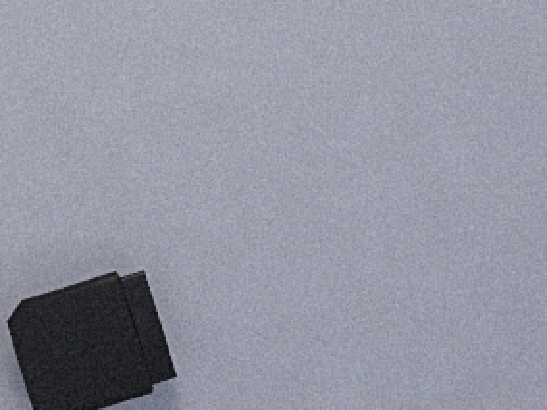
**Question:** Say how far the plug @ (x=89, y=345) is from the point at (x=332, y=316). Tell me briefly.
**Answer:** The Euclidean distance from the plug @ (x=89, y=345) to the point at (x=332, y=316) measures 0.077 m.

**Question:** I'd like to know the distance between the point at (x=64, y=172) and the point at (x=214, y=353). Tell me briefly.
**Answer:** The estimated distance from the point at (x=214, y=353) to the point at (x=64, y=172) is 0.074 m.

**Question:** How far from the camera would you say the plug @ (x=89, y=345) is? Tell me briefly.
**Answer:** The distance from the camera to the plug @ (x=89, y=345) is 0.229 m.

